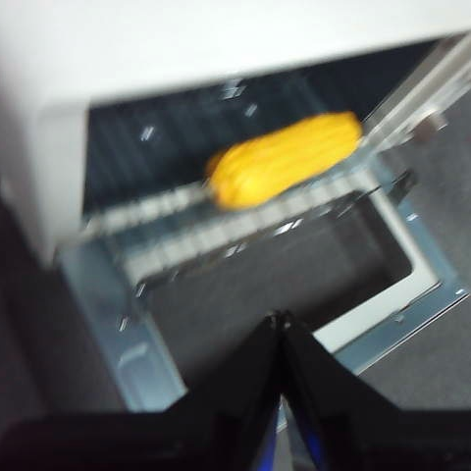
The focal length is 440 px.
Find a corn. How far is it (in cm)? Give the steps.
Position in the image: (283, 158)
Edge pixels: (272, 132), (298, 183)
Apparent size = √((298 − 272)² + (183 − 132)²) = 57 px
Real size ≈ 3.8 cm
Distance from the camera = focal length × real size / apparent size = 440 × 3.8 / 57 = 29.3 cm
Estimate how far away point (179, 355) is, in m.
0.321
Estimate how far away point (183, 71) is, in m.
0.160
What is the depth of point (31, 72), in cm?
13.7
